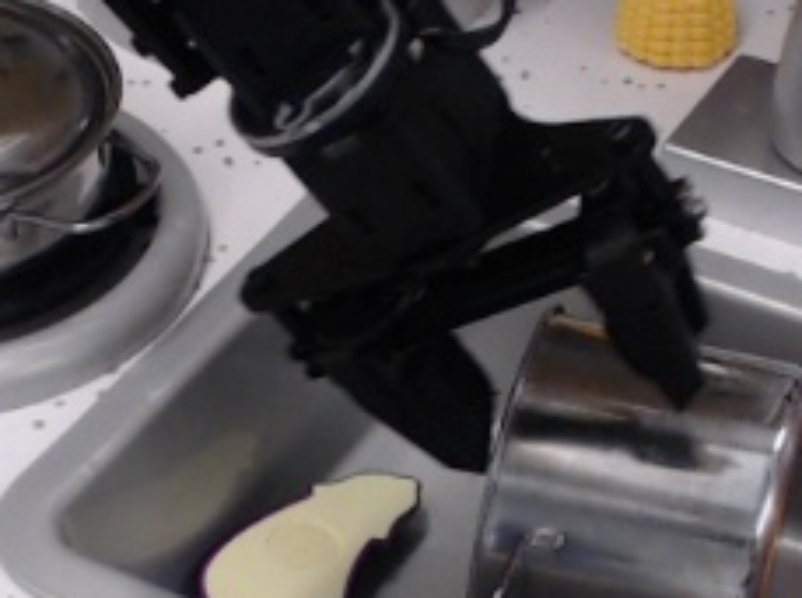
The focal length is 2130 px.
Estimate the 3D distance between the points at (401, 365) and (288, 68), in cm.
8.6
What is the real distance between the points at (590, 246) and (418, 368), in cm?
6.0
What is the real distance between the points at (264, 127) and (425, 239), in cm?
4.4
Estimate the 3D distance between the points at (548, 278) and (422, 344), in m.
0.043
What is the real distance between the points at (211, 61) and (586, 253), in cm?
8.6
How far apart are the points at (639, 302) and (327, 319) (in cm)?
7.2
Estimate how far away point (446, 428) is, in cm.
48.2
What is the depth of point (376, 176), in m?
0.425
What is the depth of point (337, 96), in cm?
40.4
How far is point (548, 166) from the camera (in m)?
0.434
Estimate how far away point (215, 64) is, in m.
0.412
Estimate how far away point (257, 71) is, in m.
0.403
